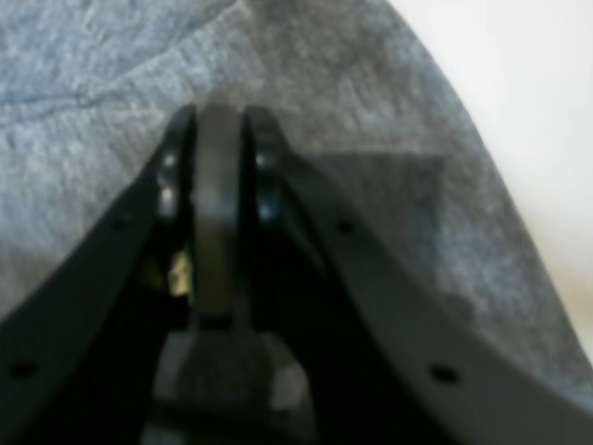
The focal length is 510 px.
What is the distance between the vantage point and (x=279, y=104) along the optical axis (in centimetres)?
11.0

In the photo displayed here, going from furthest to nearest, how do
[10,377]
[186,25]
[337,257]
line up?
[186,25] → [337,257] → [10,377]

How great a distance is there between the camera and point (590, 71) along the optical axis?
110mm

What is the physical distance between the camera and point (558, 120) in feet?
0.367

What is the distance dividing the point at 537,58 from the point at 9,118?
0.114 metres

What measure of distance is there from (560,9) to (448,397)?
8.7 cm

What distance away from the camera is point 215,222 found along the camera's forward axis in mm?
91

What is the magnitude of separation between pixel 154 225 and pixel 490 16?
3.14 inches

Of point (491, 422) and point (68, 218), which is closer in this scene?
point (491, 422)

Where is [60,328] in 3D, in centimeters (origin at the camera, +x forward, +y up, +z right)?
(6.1, -1.3, -2.9)

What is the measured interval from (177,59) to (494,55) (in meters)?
0.066

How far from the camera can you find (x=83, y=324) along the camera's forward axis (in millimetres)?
62

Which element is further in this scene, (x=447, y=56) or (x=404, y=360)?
(x=447, y=56)

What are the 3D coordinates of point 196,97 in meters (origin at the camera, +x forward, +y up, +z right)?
(0.109, 0.027, -0.022)

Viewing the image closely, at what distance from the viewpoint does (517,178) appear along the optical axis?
11.4cm

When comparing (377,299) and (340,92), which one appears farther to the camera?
(340,92)

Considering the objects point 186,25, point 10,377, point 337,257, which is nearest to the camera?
point 10,377

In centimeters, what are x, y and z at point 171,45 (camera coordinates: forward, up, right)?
(10.7, 3.9, -2.8)

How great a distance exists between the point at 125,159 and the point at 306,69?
4.4 cm

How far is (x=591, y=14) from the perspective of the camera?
0.354 ft

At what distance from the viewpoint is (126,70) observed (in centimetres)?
10.8

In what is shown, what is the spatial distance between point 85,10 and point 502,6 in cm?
8.7

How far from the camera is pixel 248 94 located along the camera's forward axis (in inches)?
4.32
